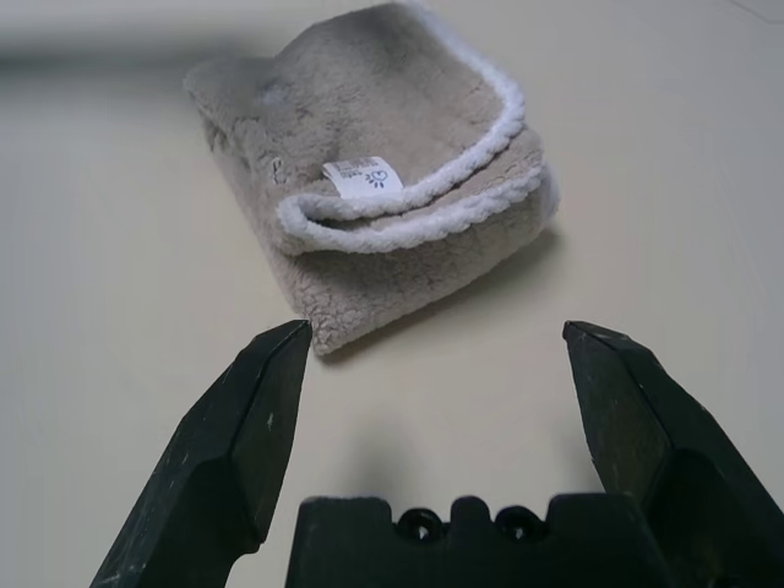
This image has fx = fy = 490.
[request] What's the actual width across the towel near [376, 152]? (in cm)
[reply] approximately 13.1 cm
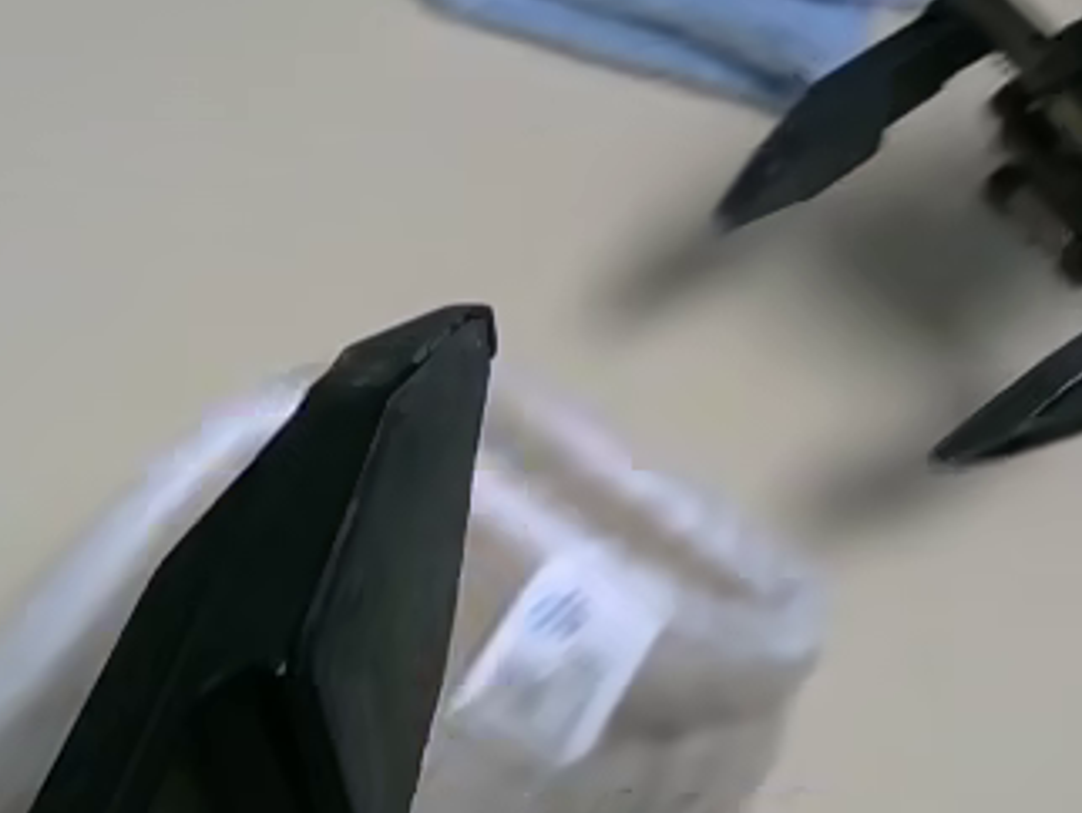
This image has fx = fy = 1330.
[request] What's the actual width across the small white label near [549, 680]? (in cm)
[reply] approximately 2.5 cm
